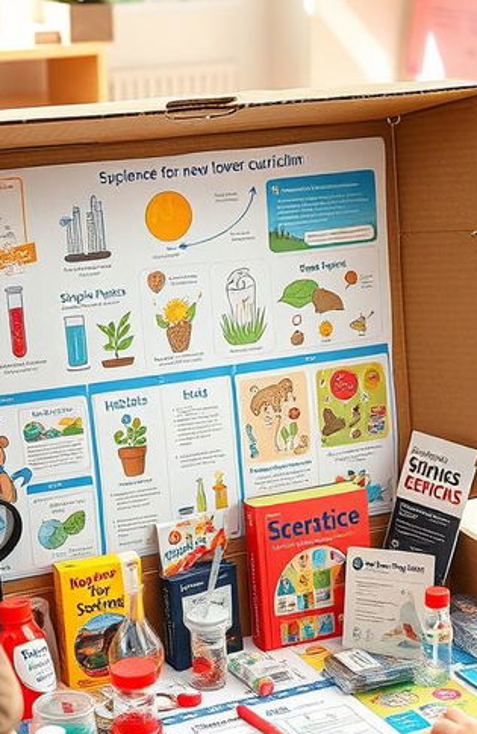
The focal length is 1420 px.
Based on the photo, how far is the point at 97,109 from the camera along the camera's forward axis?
5.29 ft

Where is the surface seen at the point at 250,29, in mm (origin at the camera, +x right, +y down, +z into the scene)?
(34, -986, 4227)

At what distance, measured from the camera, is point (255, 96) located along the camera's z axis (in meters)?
1.75

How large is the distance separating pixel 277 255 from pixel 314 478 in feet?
1.05

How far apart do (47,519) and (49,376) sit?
185mm

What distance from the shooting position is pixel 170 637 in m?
1.85

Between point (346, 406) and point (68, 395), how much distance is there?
41cm

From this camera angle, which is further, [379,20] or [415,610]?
[379,20]

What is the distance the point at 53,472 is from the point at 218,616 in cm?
28

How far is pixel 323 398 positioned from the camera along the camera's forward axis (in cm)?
199

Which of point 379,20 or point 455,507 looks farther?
point 379,20

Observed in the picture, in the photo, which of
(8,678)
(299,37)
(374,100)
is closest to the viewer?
(8,678)

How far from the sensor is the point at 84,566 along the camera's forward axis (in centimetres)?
179

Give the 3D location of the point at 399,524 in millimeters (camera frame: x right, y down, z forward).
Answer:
(229, 225, 2026)

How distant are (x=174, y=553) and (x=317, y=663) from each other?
239 millimetres

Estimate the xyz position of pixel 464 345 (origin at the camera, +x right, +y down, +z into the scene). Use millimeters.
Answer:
(315, -29, 1998)

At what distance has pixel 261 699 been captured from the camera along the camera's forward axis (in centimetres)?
177

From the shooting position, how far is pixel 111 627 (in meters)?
1.80

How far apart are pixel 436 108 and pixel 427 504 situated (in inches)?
21.6

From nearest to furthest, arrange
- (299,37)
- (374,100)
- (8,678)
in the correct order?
(8,678)
(374,100)
(299,37)

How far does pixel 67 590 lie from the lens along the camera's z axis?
177cm

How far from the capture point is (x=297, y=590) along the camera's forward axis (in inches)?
75.8
